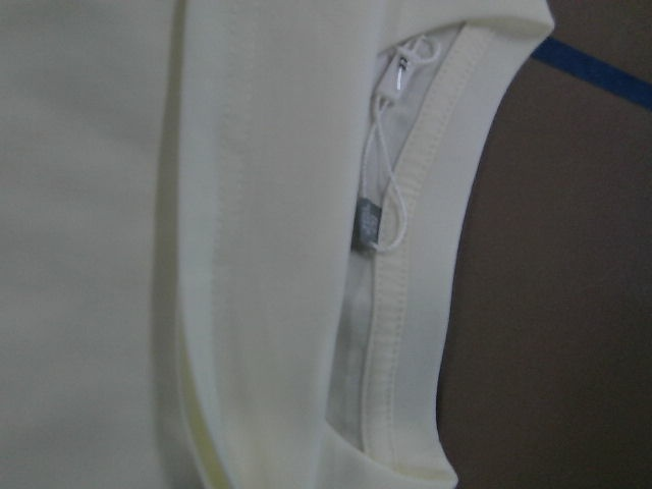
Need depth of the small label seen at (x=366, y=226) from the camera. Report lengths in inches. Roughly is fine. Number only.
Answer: 6
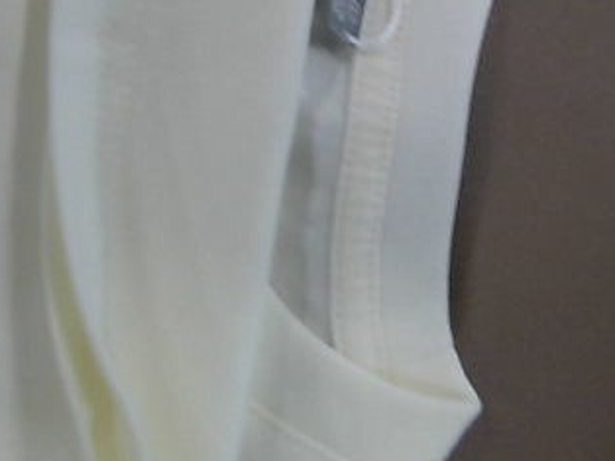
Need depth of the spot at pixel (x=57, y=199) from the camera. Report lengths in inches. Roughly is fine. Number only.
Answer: 8
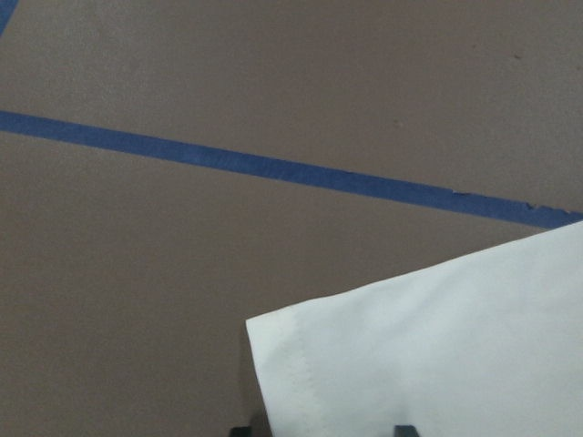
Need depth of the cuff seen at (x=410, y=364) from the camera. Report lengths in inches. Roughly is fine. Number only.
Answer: 6
